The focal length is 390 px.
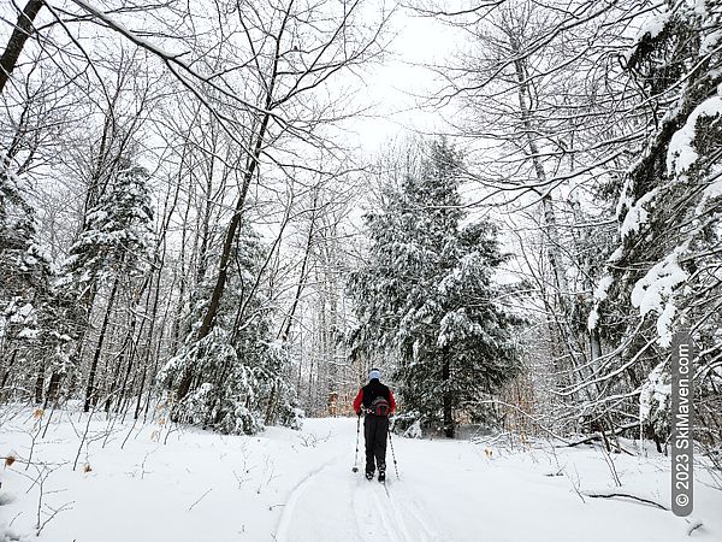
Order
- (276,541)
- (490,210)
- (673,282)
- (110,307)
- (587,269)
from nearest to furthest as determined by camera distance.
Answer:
(673,282) < (276,541) < (490,210) < (587,269) < (110,307)

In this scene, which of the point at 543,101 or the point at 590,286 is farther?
the point at 590,286

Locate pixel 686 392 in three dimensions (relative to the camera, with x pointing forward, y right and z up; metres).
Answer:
(3.10, 2.60, -0.96)

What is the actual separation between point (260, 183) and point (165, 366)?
25.6 feet

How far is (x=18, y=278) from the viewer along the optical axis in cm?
941

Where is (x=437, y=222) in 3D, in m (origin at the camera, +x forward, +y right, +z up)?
(14.43, 2.83, 1.81)

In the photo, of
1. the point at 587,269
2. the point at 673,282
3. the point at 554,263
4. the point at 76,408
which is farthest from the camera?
the point at 76,408

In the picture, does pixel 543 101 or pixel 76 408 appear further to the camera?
pixel 76 408

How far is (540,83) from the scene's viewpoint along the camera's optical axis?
5.57 m

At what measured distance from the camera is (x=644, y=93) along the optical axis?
12.1ft

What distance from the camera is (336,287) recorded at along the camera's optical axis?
16.6 meters

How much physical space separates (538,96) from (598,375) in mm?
3676

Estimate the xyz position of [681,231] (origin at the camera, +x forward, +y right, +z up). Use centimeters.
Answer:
(345, 284, 35)

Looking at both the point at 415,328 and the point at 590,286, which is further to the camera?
the point at 415,328

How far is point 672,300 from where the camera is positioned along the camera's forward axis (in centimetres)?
262

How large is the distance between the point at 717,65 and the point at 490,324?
10267 mm

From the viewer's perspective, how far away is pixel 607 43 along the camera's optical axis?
4.41 m

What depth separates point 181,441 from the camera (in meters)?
6.64

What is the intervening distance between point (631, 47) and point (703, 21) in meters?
0.58

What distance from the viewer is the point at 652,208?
10.2 ft

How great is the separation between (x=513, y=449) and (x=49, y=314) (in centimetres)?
1171

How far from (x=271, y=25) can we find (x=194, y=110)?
5482mm

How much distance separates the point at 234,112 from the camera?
3840 mm
